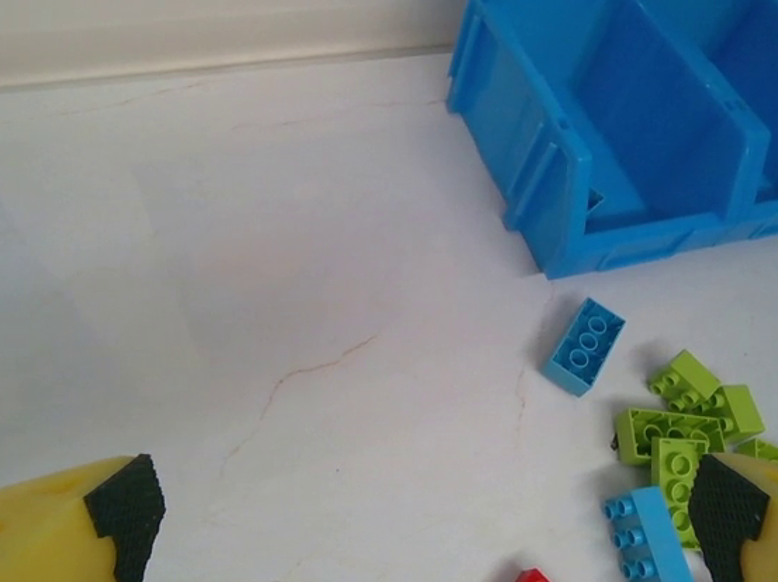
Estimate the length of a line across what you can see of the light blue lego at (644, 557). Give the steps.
Physical size ≈ 3.3 cm
Edges: (623, 566), (679, 545)
Size in the image = √((679 − 623)² + (566 − 545)²) = 60 px
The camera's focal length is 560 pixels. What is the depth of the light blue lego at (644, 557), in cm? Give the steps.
Distance = focal length × physical size / size in the image = 560 × 3.3 / 60 = 30.8 cm
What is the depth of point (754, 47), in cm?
52.0
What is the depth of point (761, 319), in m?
0.440
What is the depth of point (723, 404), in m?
0.361
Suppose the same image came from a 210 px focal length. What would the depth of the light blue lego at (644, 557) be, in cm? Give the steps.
Distance = focal length × physical size / size in the image = 210 × 3.3 / 60 = 11.6 cm
